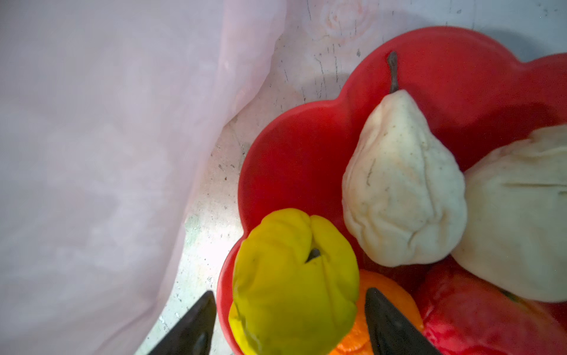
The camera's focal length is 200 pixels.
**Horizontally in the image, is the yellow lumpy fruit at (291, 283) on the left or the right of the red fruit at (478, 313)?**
left

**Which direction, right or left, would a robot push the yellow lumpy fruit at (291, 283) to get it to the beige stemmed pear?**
right

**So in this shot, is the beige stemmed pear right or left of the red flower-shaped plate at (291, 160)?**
right

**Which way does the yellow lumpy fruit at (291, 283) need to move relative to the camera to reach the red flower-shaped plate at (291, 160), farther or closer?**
farther

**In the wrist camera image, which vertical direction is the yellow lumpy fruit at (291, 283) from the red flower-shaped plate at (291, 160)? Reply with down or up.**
down

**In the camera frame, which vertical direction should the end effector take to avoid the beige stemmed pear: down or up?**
down

